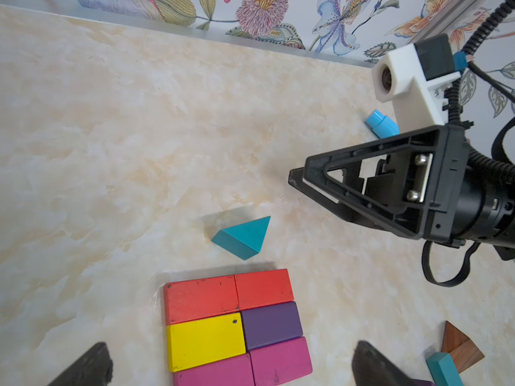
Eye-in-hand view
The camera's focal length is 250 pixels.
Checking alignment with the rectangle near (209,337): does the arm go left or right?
left
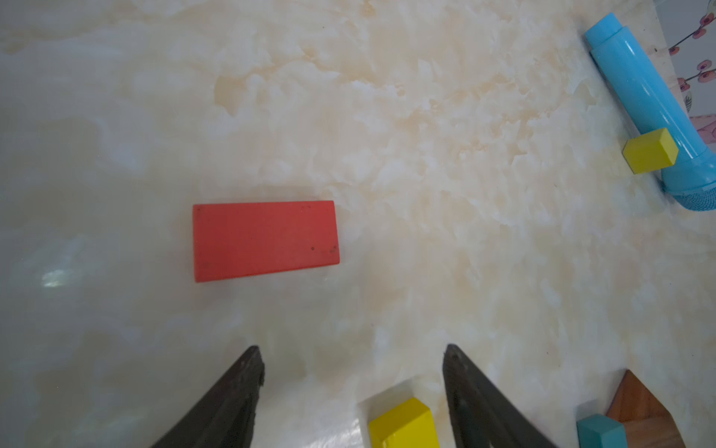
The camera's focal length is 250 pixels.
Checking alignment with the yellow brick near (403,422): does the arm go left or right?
right
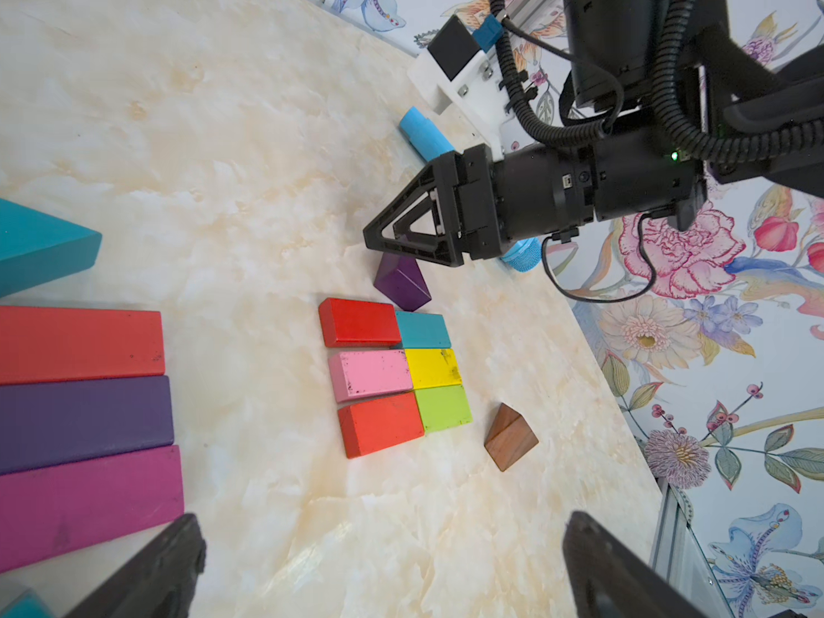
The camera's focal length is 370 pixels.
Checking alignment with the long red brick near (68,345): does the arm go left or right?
left
